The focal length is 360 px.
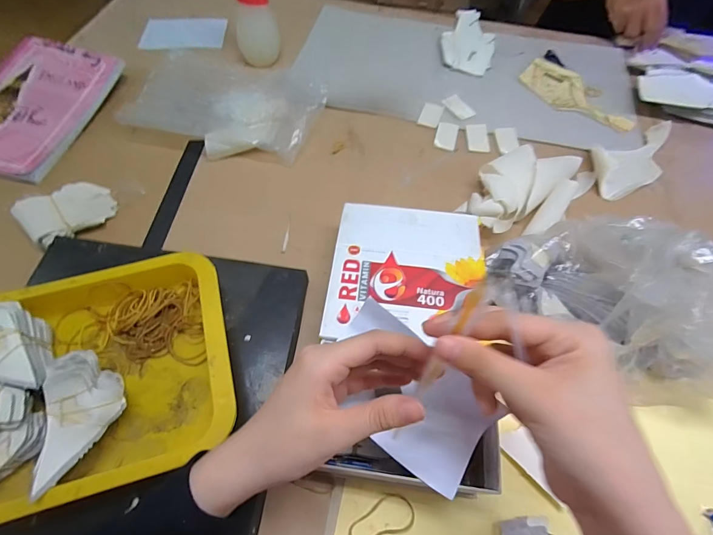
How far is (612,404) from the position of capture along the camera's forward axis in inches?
7.09

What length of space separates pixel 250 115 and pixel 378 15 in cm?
39.1

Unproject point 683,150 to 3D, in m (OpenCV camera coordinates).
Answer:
(0.479, -0.171, 0.551)

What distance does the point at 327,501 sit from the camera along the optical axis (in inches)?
12.31

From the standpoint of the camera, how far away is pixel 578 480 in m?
0.172

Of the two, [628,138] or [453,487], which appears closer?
[453,487]

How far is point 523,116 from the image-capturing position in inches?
23.07

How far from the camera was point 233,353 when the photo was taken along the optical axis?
352mm

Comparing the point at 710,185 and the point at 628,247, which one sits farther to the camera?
the point at 710,185

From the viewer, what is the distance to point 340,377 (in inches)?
8.73

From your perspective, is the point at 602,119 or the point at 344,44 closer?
the point at 602,119

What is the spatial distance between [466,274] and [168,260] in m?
0.300

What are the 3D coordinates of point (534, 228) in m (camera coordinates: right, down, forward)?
(0.222, -0.048, 0.460)

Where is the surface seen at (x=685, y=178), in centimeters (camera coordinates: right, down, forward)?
(45.8, -12.4, 52.1)

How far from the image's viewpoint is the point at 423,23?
0.704m

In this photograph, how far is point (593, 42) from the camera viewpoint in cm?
69.2

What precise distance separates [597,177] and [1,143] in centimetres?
80.5

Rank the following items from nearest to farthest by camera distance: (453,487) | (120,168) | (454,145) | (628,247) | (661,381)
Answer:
(453,487) → (628,247) → (661,381) → (120,168) → (454,145)

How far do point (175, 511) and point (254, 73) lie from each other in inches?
24.28

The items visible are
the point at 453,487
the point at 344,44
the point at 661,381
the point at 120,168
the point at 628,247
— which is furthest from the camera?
the point at 344,44

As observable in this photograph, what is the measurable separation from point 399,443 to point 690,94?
699mm

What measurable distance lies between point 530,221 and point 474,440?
290 millimetres

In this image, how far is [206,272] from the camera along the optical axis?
1.156ft
